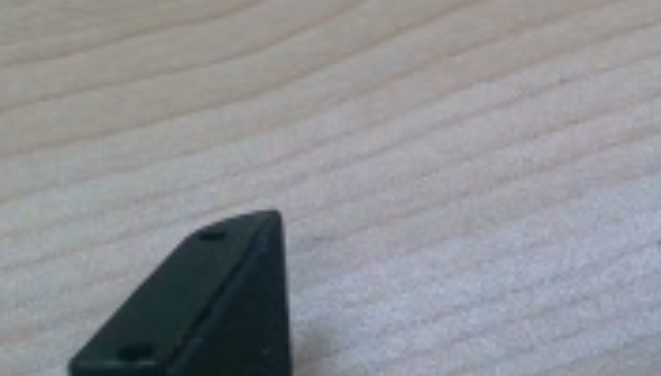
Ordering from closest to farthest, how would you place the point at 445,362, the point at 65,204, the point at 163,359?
the point at 163,359, the point at 445,362, the point at 65,204

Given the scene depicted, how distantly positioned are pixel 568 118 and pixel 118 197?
0.070 m

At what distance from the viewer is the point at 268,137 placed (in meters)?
0.131

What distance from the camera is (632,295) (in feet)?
0.360

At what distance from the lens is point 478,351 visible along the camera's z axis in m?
0.109

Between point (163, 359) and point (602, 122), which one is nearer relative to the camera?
point (163, 359)

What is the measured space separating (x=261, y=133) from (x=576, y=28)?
0.056 meters

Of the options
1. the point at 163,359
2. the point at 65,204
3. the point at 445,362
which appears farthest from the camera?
the point at 65,204

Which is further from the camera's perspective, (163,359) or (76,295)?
(76,295)

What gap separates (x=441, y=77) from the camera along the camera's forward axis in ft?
0.439

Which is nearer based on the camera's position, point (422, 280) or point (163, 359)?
point (163, 359)

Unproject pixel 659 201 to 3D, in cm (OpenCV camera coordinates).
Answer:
(4.9, 0.2, 11.7)

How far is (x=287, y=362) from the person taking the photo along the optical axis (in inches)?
4.23

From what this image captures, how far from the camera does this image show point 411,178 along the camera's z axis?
0.124m

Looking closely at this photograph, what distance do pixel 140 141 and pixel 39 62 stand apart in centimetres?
2.5

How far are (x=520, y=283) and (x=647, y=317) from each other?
18 mm

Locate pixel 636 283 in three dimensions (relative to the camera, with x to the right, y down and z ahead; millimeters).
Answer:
(44, 14, 111)

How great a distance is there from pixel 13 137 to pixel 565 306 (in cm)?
8.9

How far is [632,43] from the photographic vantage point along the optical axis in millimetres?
133

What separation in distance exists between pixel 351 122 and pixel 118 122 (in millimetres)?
37

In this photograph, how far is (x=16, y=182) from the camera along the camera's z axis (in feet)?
0.433

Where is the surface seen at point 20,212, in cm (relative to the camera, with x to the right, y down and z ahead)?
(-4.5, 0.4, 12.9)

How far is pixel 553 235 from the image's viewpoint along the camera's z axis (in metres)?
0.117
